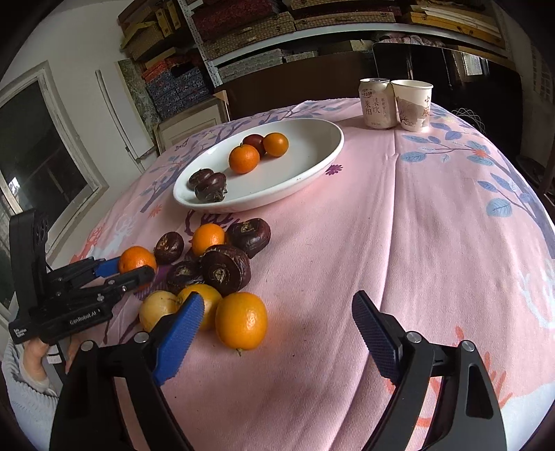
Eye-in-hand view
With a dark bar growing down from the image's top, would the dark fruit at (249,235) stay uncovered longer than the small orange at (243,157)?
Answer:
yes
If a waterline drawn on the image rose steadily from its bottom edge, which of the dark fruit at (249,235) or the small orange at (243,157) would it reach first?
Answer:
the dark fruit
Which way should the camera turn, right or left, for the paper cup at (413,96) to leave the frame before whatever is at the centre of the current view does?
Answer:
left
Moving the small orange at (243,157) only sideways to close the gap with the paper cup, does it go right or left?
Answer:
right
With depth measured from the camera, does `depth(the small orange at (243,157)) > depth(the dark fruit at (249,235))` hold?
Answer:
yes
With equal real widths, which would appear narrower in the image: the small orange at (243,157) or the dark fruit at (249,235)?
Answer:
the small orange
